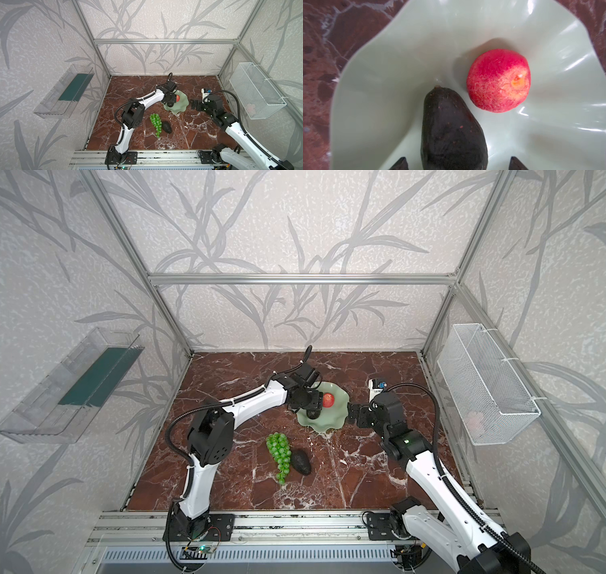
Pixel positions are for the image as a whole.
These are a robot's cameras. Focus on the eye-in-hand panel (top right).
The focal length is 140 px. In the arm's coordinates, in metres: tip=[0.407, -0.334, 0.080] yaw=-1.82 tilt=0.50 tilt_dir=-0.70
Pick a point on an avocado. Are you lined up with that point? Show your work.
Avocado: pixel (451, 145)
Where the gripper would land: (457, 165)
Error right in the image: about -0.002 m
Error up in the image: about 0.012 m
Image right, in the arm's axes = (cos(yaw), sin(yaw)) = (cos(-1.82), sin(-1.82)) = (-0.247, -0.969)
Image up, in the arm's axes = (-sin(yaw), cos(yaw)) = (0.969, -0.247)
Move = error right * image right + error up * image up = -0.002 * (-0.247, -0.969) + 0.012 * (0.969, -0.247) = (0.012, -0.001) m
Goal = tip + move = (0.407, -0.334) + (0.012, -0.001) = (0.419, -0.335) m
Distance to move = sqrt(0.012^2 + (-0.001)^2) = 0.012 m
Lined up (within 0.02 m)? 0.012 < 0.02, so yes
